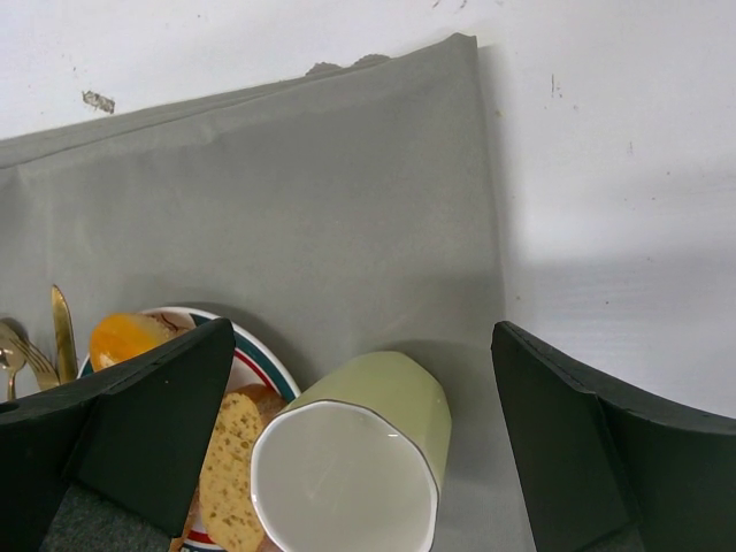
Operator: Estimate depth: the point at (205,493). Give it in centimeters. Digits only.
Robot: 30.4
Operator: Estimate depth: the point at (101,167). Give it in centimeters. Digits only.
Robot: 32.8
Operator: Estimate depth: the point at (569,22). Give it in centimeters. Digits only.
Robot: 25.0
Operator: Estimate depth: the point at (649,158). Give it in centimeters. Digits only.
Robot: 24.6
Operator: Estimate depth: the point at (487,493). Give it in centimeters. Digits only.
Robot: 27.8
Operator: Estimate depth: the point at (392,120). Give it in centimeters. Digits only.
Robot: 26.6
